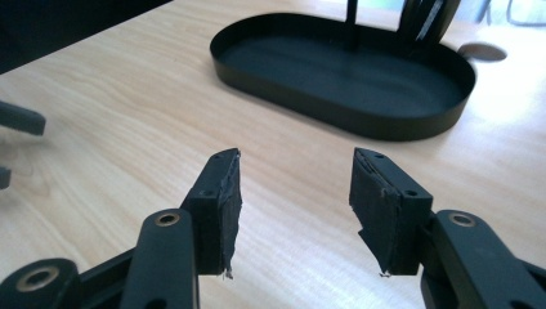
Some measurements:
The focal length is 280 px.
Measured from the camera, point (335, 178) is 0.23 m away.
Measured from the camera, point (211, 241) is 0.07 m away.
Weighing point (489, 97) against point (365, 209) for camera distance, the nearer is point (365, 209).
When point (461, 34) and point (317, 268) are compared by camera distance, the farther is point (461, 34).
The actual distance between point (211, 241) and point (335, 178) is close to 0.17 m.
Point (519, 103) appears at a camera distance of 0.27 m.
